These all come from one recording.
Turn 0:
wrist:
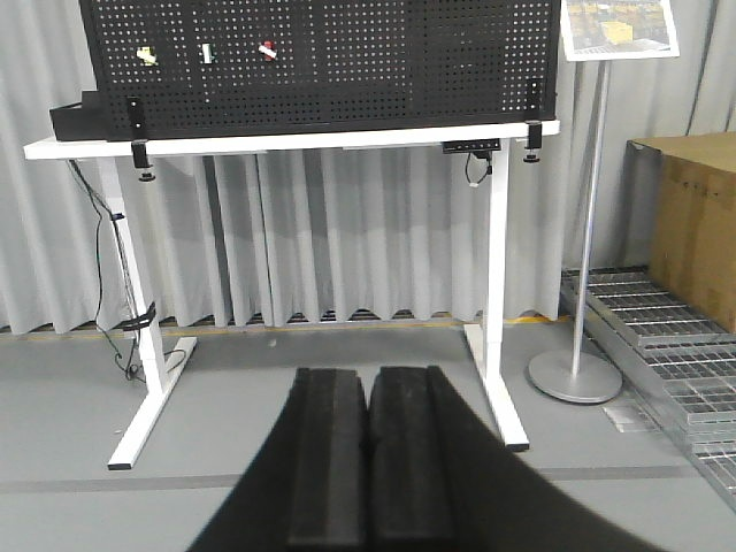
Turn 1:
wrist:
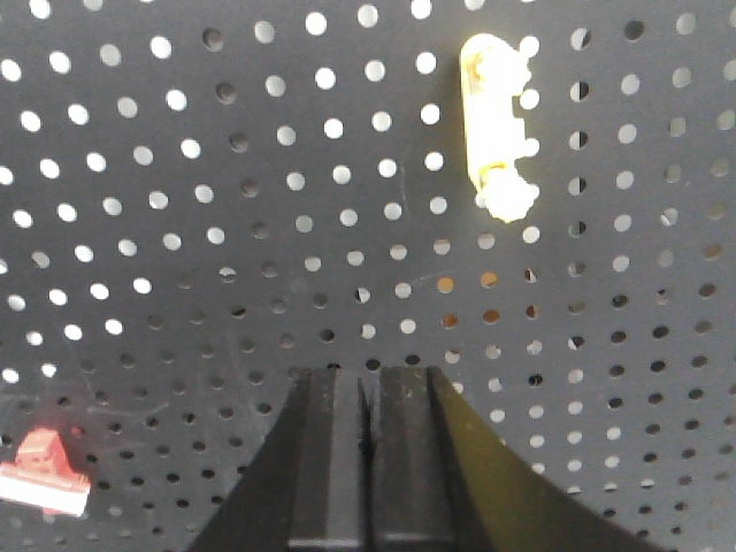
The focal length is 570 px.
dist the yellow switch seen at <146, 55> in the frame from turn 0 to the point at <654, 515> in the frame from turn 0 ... 1.51 meters
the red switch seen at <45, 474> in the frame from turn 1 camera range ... 0.23 meters
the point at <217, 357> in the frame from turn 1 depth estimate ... 0.23 meters
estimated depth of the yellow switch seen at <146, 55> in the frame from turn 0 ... 1.20 meters
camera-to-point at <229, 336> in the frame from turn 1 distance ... 0.22 meters
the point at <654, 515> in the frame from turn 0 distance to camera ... 1.30 meters
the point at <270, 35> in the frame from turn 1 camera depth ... 0.18 meters
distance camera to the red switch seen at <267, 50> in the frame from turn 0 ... 1.21 meters
